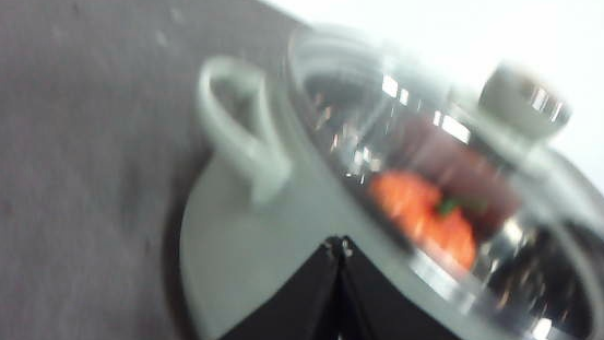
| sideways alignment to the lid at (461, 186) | right 0.084 metres |
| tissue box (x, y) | not in this picture |
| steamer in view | YES |
